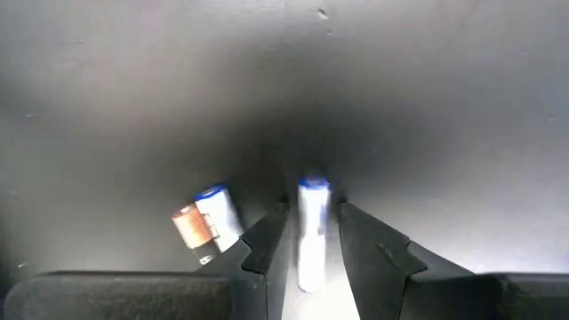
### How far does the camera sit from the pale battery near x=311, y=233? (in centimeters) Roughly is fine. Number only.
11

